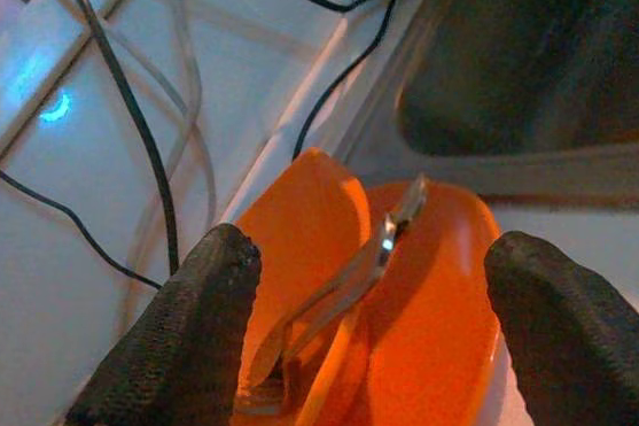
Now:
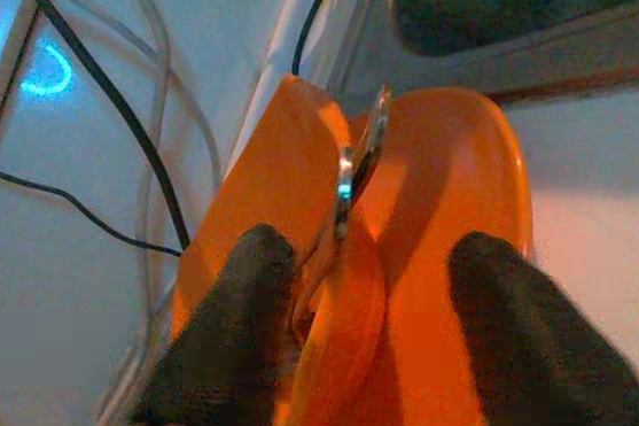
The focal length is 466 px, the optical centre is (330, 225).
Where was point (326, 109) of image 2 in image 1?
[351, 182]
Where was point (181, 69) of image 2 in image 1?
[201, 122]
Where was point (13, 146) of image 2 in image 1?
[31, 159]
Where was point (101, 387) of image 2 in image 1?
[49, 412]
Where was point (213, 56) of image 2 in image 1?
[231, 116]
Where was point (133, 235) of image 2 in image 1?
[124, 263]
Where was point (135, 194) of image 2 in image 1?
[134, 225]
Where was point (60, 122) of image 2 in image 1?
[81, 146]
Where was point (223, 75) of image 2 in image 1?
[235, 134]
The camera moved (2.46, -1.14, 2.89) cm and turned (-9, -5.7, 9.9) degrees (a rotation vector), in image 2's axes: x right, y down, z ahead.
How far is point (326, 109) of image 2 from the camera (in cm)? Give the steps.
Match in image 1: (351, 182)
Lens distortion: small
With the camera's turn undone = (351, 182) rotated by (9, 5.7, -9.9) degrees = (384, 99)
Shift in x = 384 - 326 = 58 px
Pixels from centre = 384 - 330 = 54 px
Depth = (focal length * move right - pixels from centre * move ahead) / shift = (466 * 2.46 - 54 * 2.89) / 58 = (1146.36 - 156.06) / 58 = 990.3 / 58 = 17.1 cm
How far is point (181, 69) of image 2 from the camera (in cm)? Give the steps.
Match in image 1: (201, 122)
Lens distortion: small
With the camera's turn undone = (201, 122) rotated by (9, 5.7, -9.9) degrees = (223, 66)
Shift in x = 223 - 181 = 42 px
Pixels from centre = 223 - 330 = -107 px
Depth = (focal length * move right - pixels from centre * move ahead) / shift = (466 * 2.46 - (-107) * 2.89) / 42 = (1146.36 - (-309.23)) / 42 = 1455.59 / 42 = 34.7 cm
